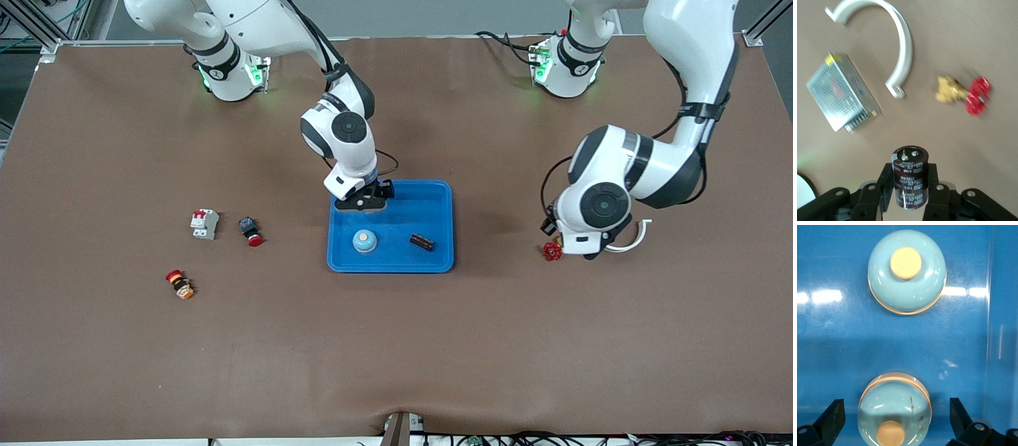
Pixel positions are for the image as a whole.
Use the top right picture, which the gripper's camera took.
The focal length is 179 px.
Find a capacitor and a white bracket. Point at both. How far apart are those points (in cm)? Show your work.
Capacitor: at (910, 172), depth ≈ 13.7 cm
White bracket: at (905, 50), depth ≈ 26.9 cm
Offset across the image ≈ 14.0 cm
Depth offset = 26.9 - 13.7 = 13.2 cm
Distance = √(offset across the image² + depth offset²) = √(14.0² + 13.2²) = 19.2 cm
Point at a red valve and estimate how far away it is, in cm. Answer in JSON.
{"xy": [977, 95], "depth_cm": 22.8}
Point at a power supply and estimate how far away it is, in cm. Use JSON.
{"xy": [841, 96], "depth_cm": 32.7}
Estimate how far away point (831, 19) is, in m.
0.337
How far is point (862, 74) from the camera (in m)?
0.339
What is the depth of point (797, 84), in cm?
42.1
